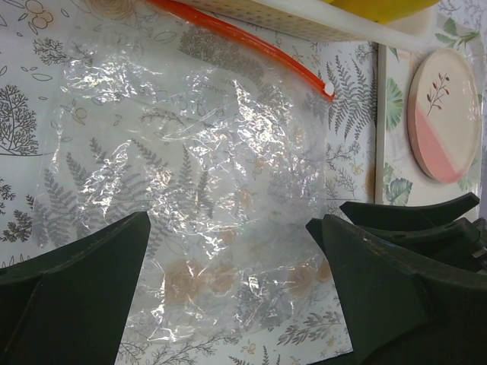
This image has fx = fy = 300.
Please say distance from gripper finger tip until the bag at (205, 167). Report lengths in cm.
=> 13 centimeters
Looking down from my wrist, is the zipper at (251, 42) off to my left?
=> Nope
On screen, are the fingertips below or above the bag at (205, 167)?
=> Below
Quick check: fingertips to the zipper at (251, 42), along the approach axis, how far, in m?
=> 0.21 meters
